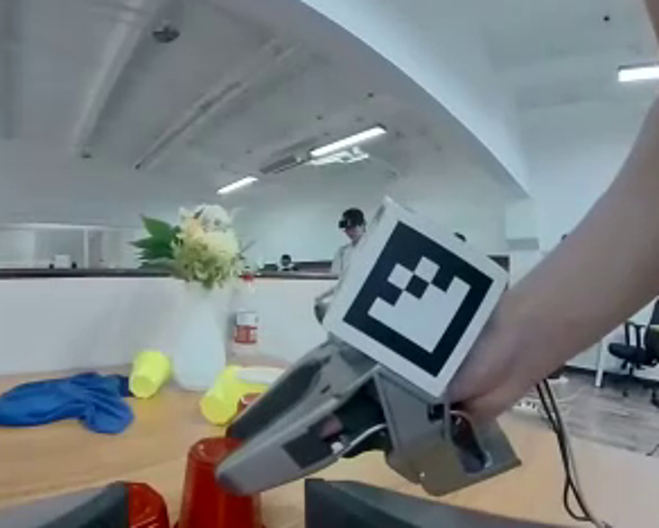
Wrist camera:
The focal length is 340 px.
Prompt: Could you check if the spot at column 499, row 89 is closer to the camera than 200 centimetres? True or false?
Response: false

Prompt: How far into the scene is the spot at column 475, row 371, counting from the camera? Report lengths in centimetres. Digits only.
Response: 18

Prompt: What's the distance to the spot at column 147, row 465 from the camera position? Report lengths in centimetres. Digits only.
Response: 28

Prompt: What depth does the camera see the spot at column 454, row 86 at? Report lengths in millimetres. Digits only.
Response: 2597

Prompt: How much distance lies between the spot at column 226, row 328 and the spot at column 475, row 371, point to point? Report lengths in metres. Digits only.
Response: 0.81

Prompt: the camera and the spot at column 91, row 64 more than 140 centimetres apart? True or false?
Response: true

